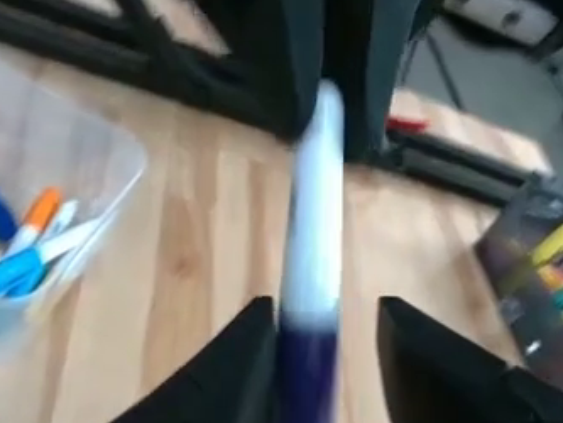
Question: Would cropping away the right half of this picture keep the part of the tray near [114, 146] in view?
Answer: Yes.

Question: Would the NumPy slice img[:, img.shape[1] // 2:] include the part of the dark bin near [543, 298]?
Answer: Yes.

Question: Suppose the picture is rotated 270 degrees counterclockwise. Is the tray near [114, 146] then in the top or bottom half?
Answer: Top.

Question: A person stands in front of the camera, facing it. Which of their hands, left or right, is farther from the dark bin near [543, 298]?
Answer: Right.

